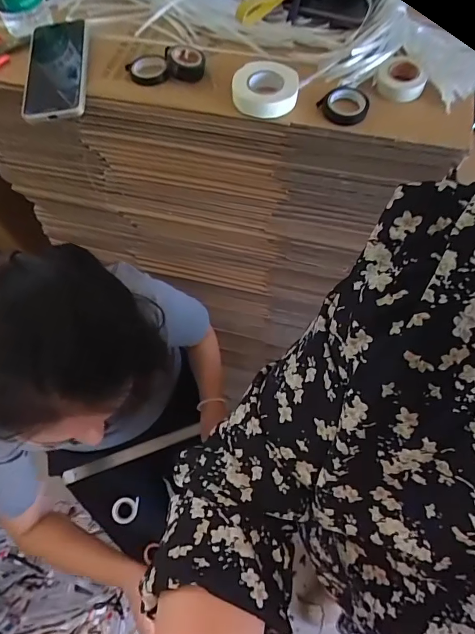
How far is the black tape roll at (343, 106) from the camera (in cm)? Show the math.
Edges: (316, 106), (369, 106)
Actual size ≈ 6.4 cm
Apparent size = 369 − 316 = 53 px
Focal length ≈ 410 px
Distance from the camera = focal length × actual size / apparent size = 410 × 6.4 / 53 = 49.5 cm
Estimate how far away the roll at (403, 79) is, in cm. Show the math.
Edges: (373, 79), (427, 80)
Actual size ≈ 6.4 cm
Apparent size = √((427 − 373)² + (80 − 79)²) = 54 px
Distance from the camera = focal length × actual size / apparent size = 410 × 6.4 / 54 = 48.6 cm
